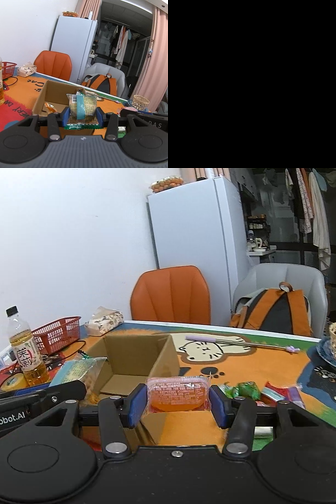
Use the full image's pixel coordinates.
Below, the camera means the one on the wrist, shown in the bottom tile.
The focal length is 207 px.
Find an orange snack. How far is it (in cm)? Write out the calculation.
Position in the image: (178, 396)
Opposite edges: (178, 376), (179, 411)
Apparent size = sqrt((179 - 178)^2 + (411 - 376)^2) = 35 px
True size: about 2.3 cm
Distance = focal length * true size / apparent size = 207 * 2.3 / 35 = 13.6 cm
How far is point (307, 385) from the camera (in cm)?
33.6
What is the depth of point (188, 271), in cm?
119.9
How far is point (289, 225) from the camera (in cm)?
251.2
